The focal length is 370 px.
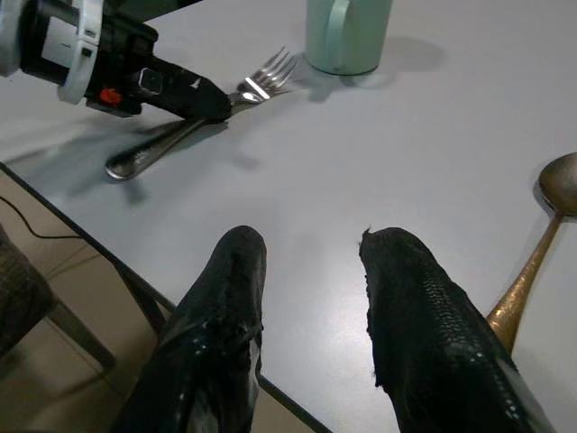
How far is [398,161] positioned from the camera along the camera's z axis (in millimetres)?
268

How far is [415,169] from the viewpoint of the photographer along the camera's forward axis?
0.262 metres

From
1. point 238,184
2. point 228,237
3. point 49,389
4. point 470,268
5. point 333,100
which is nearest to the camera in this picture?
point 228,237

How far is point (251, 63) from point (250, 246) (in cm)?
31.7

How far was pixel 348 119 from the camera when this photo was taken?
0.304 meters

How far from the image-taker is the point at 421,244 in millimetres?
84

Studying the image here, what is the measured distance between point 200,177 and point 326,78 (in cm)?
16.4

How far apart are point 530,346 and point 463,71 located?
0.886ft

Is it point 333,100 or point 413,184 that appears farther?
point 333,100

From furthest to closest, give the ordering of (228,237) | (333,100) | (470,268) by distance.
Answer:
(333,100) → (470,268) → (228,237)

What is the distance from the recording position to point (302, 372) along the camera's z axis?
0.567 feet

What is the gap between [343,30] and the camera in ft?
0.994

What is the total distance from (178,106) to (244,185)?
0.255 feet

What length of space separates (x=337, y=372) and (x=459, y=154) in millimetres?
185

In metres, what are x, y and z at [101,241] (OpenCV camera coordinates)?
(-0.119, 0.018, 0.231)

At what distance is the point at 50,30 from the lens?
200 millimetres

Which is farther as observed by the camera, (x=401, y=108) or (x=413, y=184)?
(x=401, y=108)

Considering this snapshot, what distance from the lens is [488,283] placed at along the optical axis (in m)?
0.199

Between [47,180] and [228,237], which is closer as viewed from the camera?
[228,237]

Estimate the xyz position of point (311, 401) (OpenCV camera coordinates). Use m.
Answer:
(0.010, 0.085, 0.164)

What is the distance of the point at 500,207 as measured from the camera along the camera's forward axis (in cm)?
23.4

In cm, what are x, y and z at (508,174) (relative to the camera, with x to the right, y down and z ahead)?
(15.4, -2.7, 25.4)

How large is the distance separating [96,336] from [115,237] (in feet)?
2.551
